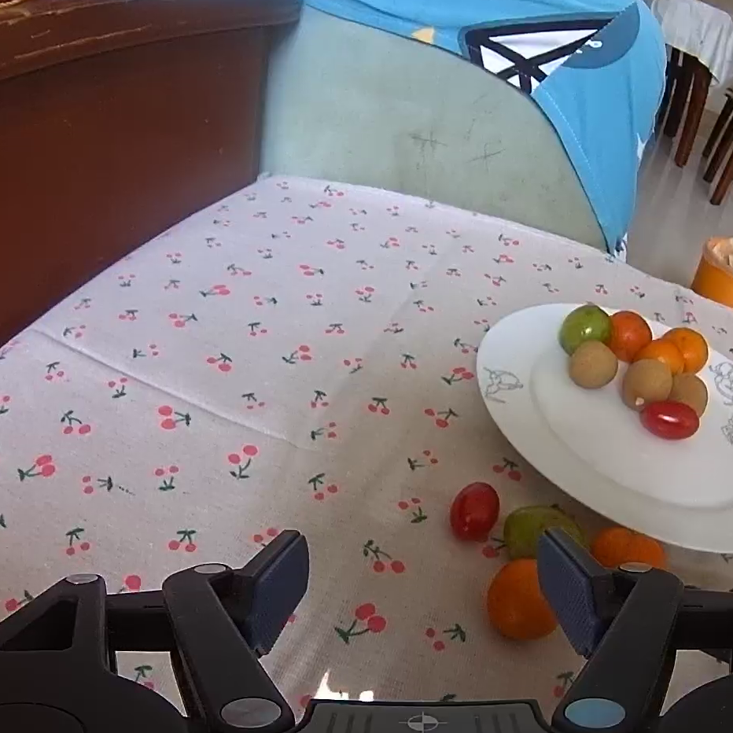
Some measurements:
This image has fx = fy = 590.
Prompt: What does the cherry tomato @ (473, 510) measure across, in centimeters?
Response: Probably around 2.0 cm.

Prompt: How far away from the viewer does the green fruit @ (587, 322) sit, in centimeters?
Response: That's 33.1 cm.

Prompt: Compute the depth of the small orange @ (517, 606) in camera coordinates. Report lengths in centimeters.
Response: Its depth is about 19.7 cm.

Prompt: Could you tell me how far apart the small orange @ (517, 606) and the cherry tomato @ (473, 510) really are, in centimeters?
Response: Somewhere around 4.8 cm.

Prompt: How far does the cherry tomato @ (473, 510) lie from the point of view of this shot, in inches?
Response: 9.2 in, roughly.

